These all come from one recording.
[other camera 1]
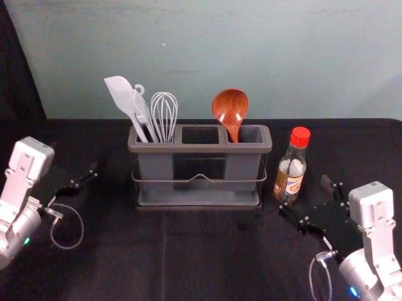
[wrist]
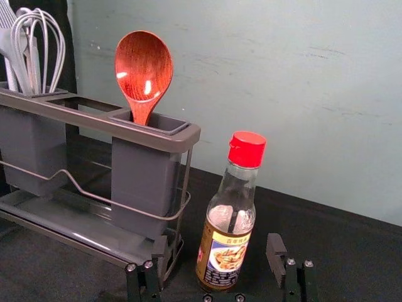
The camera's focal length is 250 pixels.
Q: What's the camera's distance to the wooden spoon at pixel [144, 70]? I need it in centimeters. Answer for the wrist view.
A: 24.9 centimeters
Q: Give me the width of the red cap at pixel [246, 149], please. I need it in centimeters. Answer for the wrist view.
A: 2.9 centimeters
